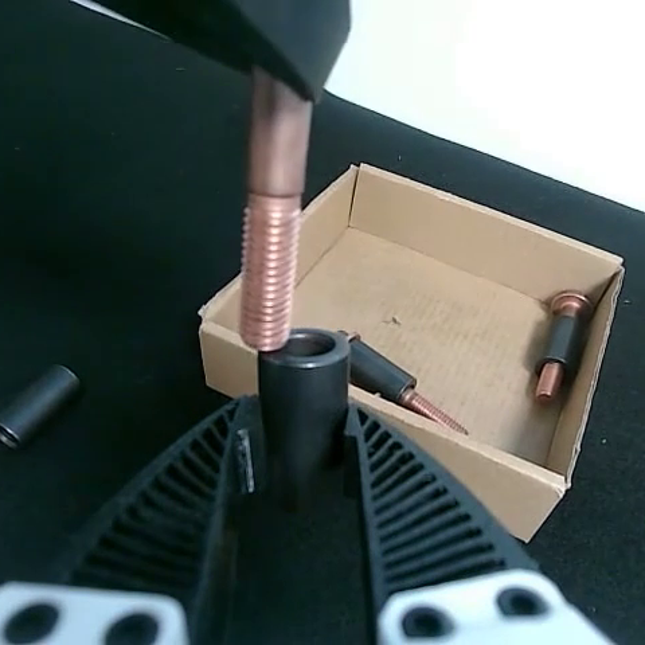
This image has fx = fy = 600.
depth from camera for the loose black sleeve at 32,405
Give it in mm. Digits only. 248
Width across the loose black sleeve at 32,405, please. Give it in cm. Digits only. 1.6
